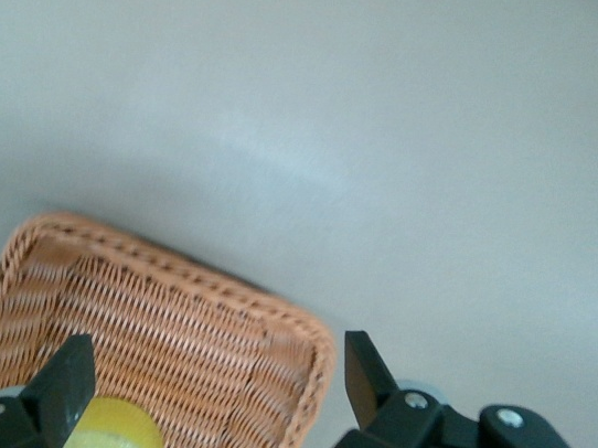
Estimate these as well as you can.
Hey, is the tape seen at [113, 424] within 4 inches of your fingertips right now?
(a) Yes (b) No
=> b
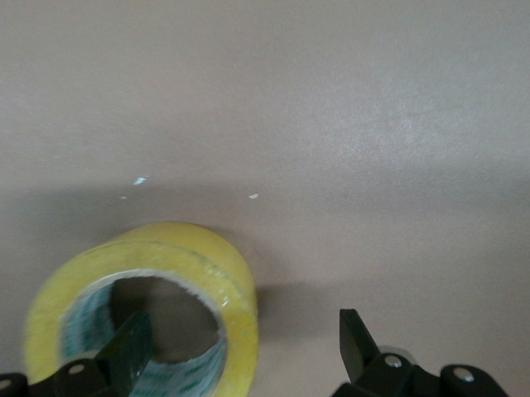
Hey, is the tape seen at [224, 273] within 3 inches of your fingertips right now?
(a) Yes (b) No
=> a
